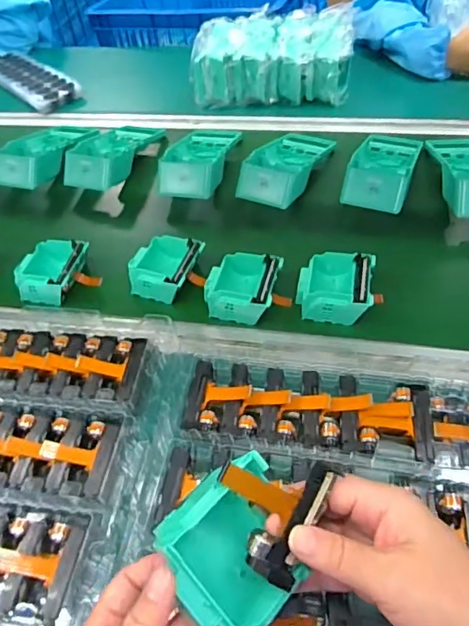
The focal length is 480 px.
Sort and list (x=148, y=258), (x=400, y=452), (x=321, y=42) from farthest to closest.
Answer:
1. (x=321, y=42)
2. (x=148, y=258)
3. (x=400, y=452)

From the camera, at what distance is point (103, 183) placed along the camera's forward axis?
0.696 meters

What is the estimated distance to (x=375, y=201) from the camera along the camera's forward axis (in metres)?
0.605

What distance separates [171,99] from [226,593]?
1.157 m

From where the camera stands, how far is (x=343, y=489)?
27.6cm

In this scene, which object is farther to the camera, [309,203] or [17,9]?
[17,9]

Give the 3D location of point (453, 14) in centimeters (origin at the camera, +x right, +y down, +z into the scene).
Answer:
(39.6, -54.0, 82.7)

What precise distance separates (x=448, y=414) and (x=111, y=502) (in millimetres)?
294

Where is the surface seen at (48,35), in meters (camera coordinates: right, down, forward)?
(-0.499, -0.748, 1.259)

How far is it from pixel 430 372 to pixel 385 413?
0.197 feet

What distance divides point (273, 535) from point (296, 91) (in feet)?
2.467

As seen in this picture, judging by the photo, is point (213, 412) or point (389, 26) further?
point (389, 26)

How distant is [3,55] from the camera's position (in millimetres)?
1050

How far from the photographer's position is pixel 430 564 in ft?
0.779

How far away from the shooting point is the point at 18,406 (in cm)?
45.4

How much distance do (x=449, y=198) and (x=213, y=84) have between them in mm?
458

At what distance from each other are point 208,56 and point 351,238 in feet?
1.352

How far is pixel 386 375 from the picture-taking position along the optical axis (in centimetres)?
43.3

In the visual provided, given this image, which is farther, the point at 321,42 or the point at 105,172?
the point at 321,42

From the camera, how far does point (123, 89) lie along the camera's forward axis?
1194 millimetres

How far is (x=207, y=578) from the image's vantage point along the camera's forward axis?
29.2 centimetres

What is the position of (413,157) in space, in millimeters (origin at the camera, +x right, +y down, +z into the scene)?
(258, -224, 671)

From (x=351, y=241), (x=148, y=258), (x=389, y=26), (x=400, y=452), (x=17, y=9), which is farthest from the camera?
(x=17, y=9)
